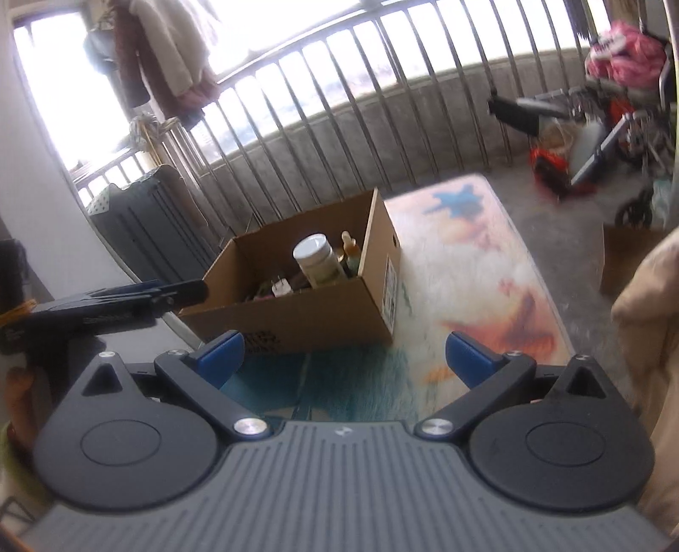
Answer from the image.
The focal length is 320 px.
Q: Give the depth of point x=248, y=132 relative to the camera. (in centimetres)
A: I'd estimate 171.8 centimetres.
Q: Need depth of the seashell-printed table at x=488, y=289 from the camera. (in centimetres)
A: It's roughly 41.9 centimetres from the lens.
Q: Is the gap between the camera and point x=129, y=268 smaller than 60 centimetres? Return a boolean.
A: false
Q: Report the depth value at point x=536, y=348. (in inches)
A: Approximately 12.5 inches.
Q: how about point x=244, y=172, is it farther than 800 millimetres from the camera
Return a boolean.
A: true
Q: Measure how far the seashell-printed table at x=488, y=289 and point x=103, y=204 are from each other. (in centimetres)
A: About 142.8 centimetres, straight-line.
